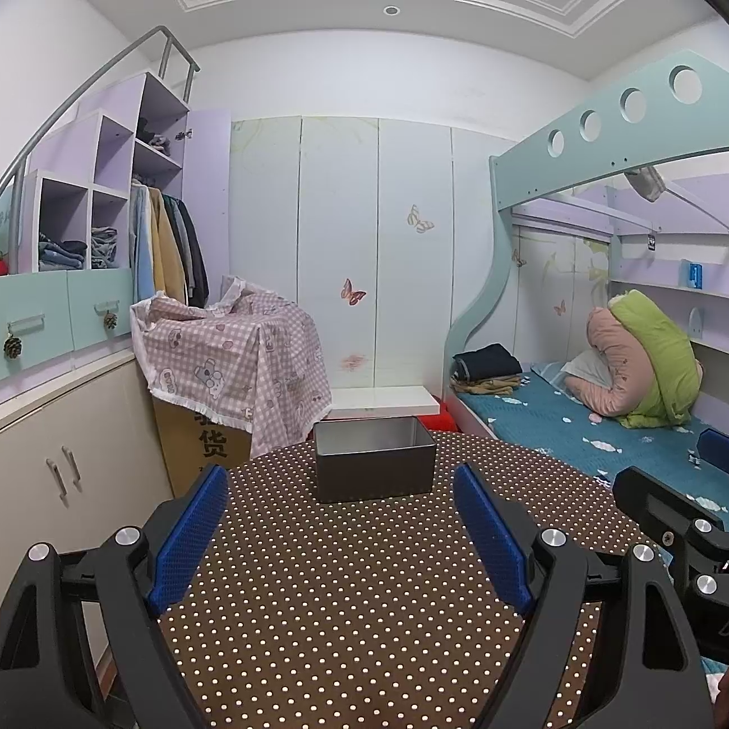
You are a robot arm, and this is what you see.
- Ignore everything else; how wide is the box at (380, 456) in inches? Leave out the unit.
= 5.6
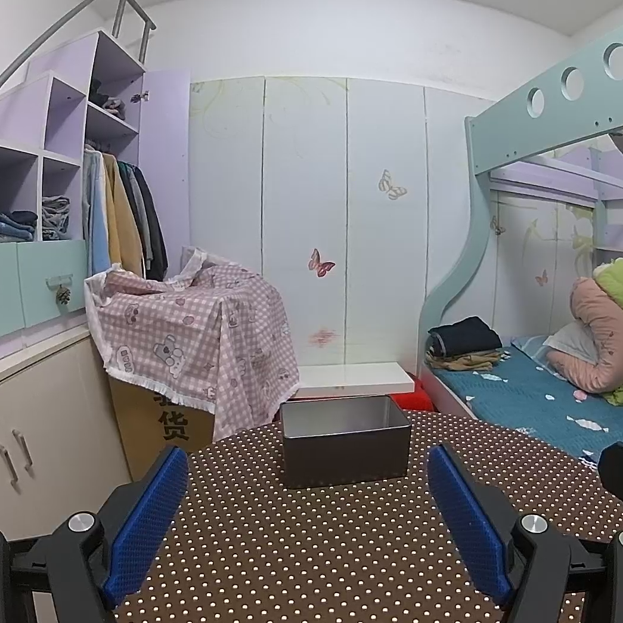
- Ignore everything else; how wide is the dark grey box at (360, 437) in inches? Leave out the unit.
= 5.6
